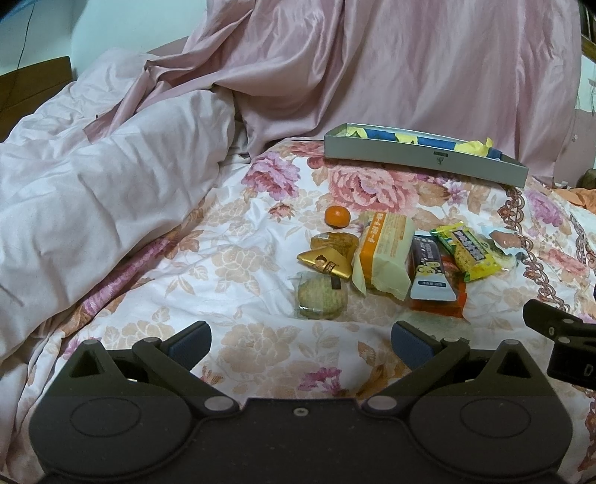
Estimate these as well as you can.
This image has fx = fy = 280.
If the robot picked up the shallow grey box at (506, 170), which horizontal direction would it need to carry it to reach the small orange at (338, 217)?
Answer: left
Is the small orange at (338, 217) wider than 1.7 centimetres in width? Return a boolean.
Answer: true
